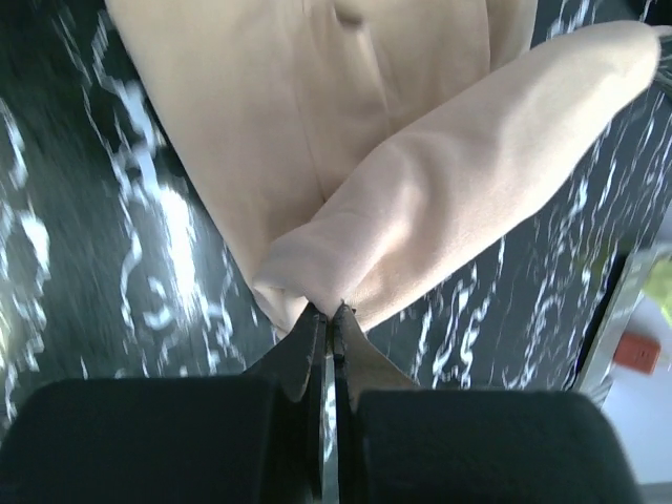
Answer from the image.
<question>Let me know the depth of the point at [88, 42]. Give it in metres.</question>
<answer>0.180</answer>
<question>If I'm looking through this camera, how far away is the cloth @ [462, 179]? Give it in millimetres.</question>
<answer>171</answer>
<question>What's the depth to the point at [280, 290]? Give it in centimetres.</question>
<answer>14.8</answer>
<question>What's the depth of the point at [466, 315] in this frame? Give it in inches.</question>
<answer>16.7</answer>
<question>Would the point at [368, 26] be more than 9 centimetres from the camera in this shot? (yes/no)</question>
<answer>yes</answer>
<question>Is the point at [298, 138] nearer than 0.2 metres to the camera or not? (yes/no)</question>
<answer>no</answer>
